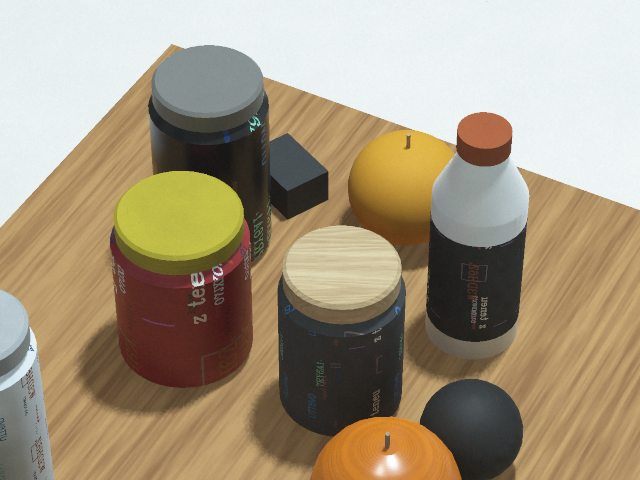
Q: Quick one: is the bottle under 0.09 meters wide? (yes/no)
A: yes
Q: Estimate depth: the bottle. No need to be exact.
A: 1.2 meters
